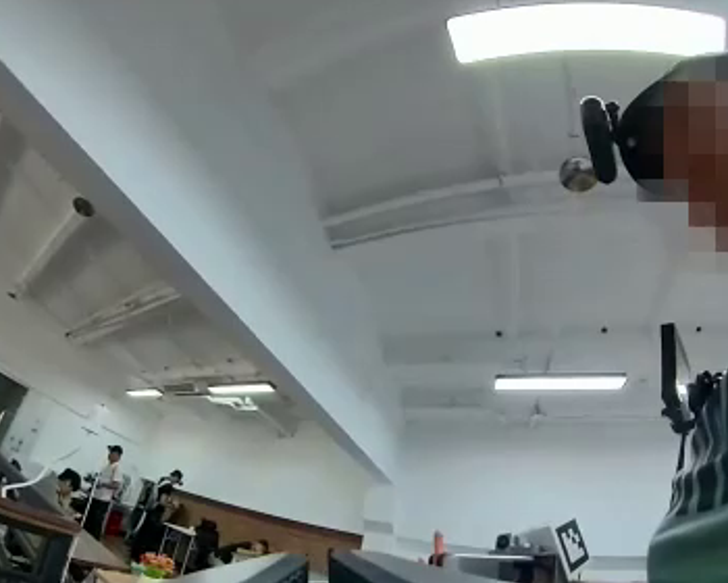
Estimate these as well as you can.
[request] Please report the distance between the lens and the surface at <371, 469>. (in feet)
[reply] 10.6
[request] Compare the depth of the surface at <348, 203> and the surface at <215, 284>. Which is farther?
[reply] surface at <348, 203>
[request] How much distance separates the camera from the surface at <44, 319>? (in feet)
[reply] 14.3
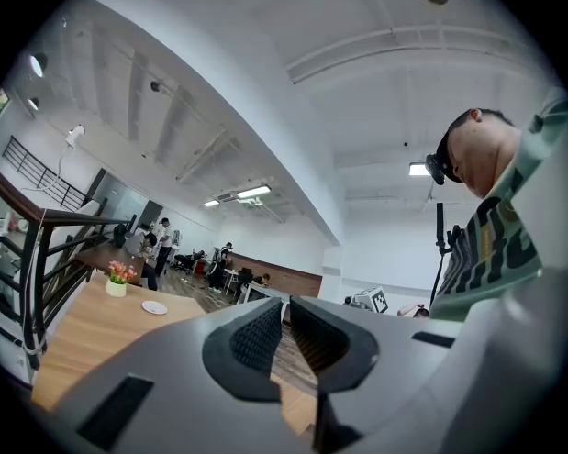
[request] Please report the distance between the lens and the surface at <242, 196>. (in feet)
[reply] 12.1
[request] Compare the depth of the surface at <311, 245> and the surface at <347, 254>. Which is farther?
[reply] surface at <311, 245>
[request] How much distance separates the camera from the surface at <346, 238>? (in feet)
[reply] 10.1
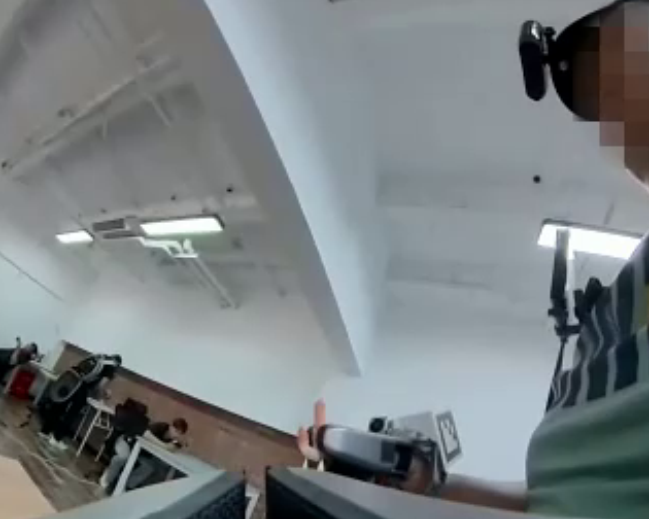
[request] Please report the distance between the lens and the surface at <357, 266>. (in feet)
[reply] 7.8
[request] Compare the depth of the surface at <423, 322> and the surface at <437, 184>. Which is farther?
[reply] surface at <423, 322>
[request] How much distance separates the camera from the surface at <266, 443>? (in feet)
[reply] 9.8
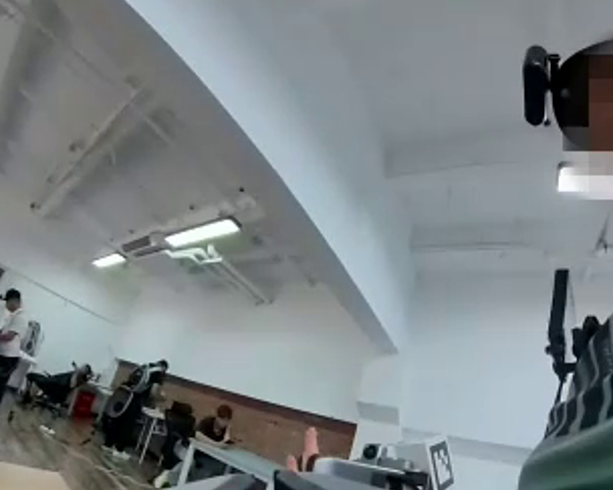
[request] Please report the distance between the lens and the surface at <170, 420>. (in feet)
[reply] 10.3
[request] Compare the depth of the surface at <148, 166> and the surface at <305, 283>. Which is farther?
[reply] surface at <305, 283>
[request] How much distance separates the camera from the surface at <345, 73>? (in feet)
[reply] 7.0
